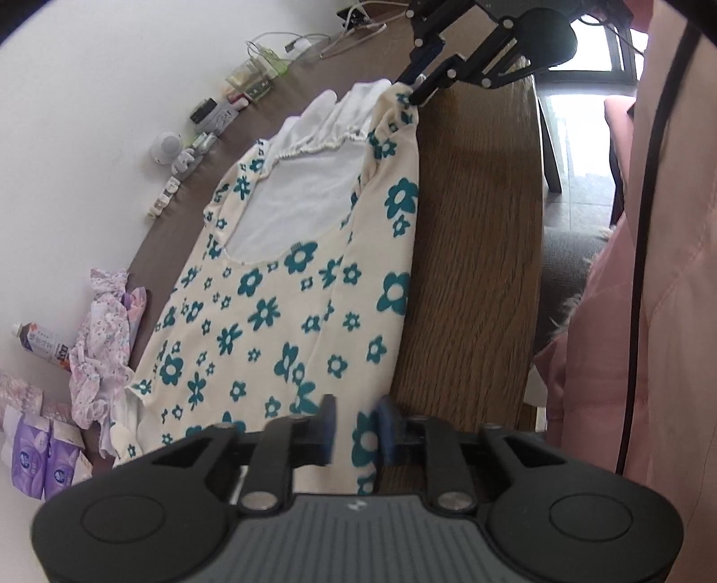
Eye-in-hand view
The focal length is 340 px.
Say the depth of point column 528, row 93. 8.5 in.
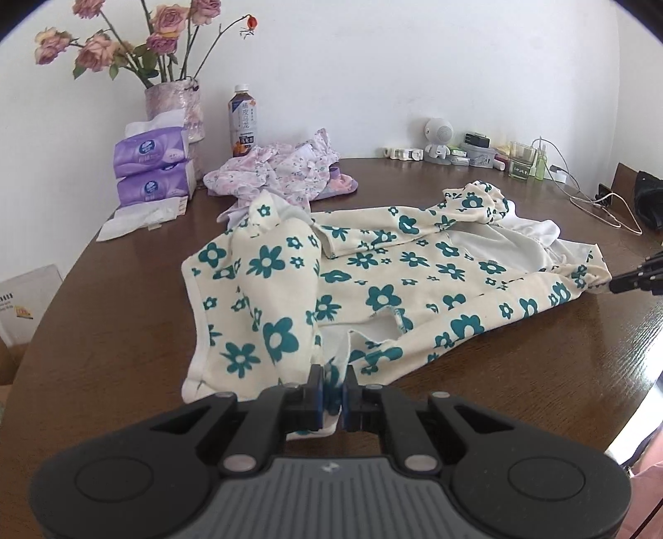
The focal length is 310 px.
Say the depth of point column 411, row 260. 12.8 in.
